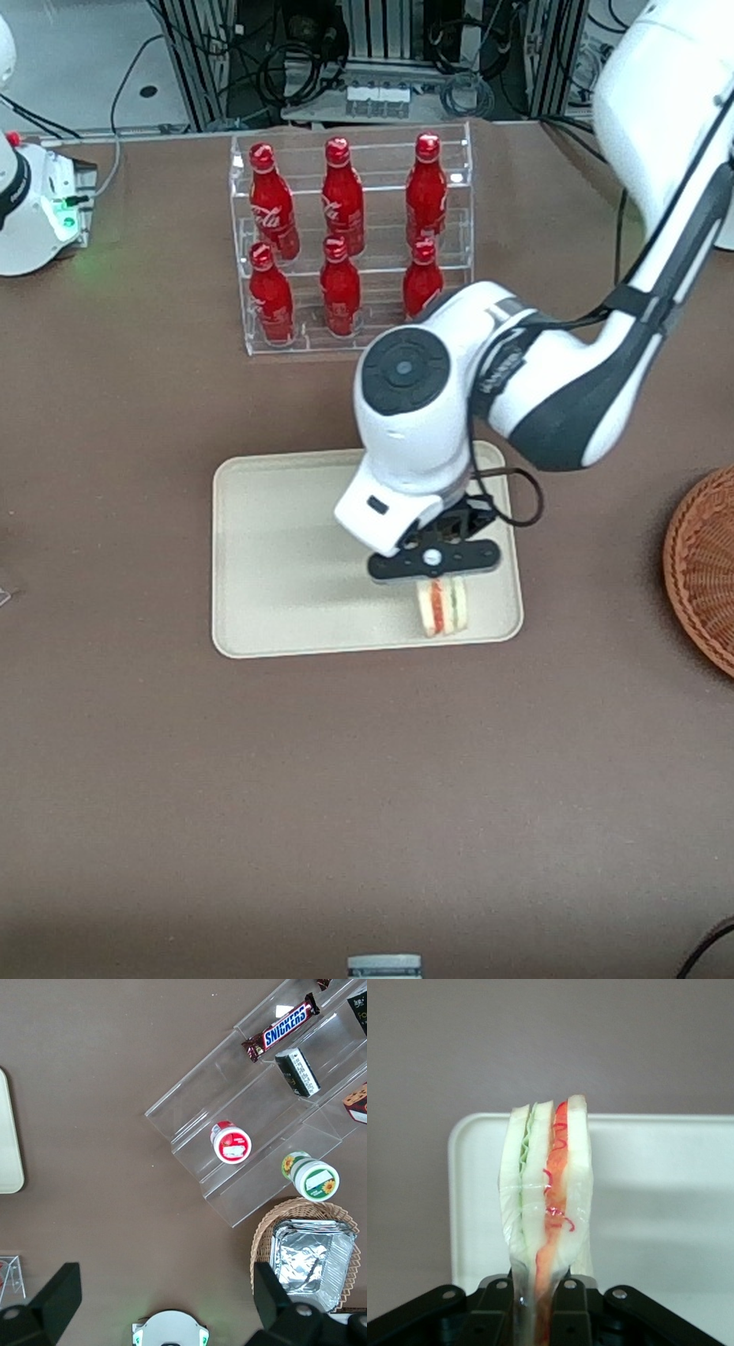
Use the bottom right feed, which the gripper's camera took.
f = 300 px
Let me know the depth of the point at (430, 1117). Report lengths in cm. 30.1cm
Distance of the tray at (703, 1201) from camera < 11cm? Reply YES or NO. NO
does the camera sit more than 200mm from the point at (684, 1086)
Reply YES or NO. YES
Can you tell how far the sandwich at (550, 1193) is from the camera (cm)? 14.2cm
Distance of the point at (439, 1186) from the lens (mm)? 306mm
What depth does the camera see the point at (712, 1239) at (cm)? 26.6cm
